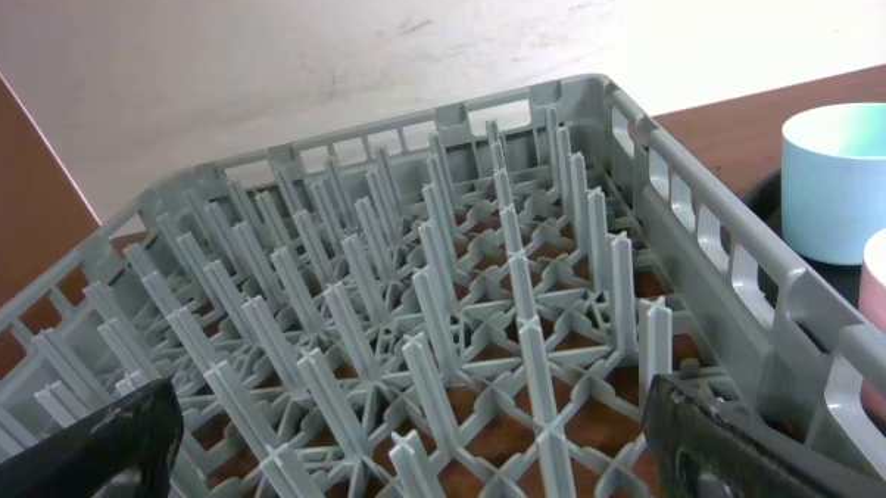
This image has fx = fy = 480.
Q: If the end effector travels 400mm straight along where it's pointed, does it stop short of the blue cup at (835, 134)? Return a boolean.
A: False
Q: lateral delta fingertips to the blue cup
A: Roughly 279mm right.
